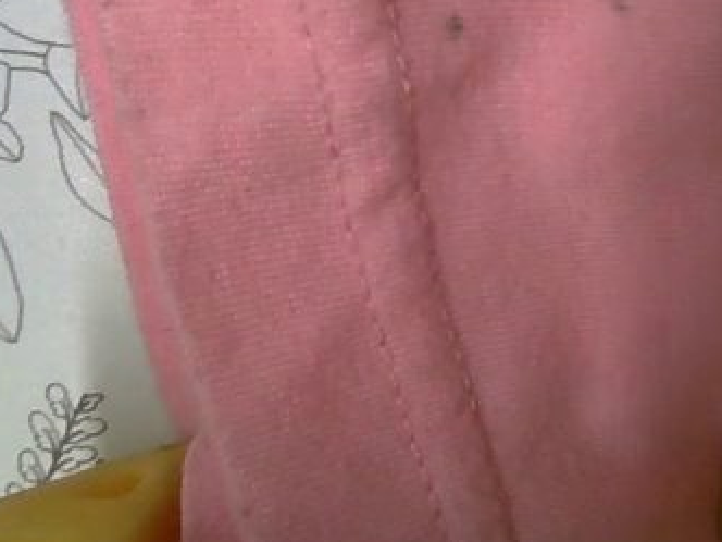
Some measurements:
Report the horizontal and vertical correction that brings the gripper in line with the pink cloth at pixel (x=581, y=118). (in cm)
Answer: 0.9 right; 4.1 up
